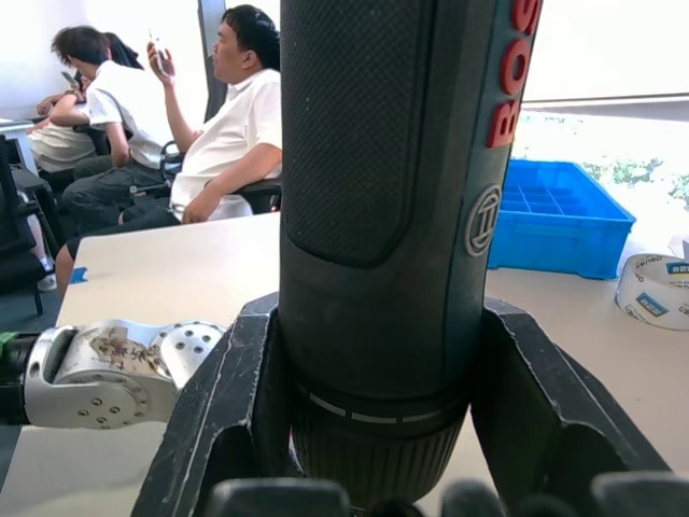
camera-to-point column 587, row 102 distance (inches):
35
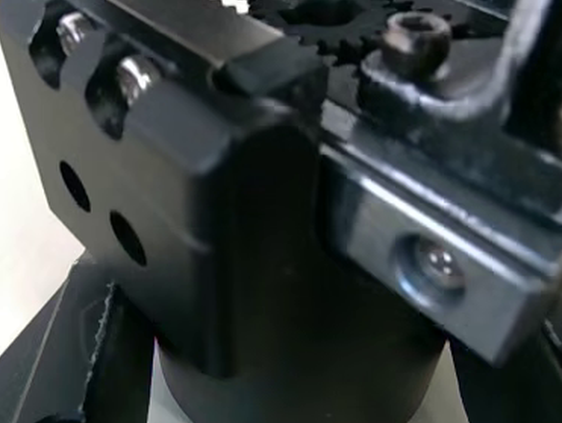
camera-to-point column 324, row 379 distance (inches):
3
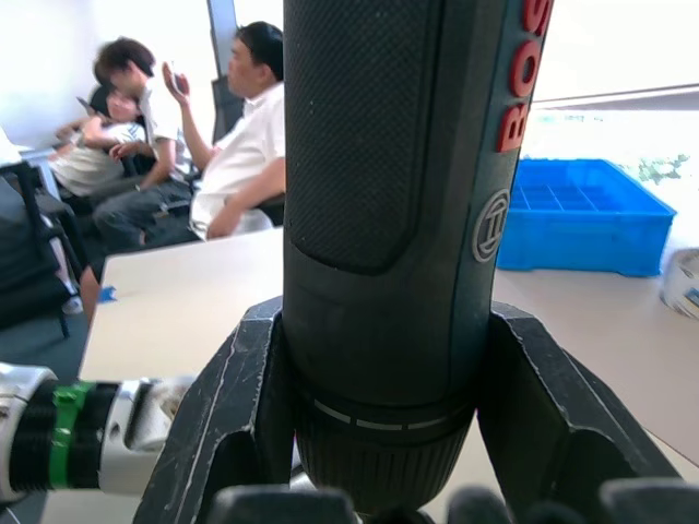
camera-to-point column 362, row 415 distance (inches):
3
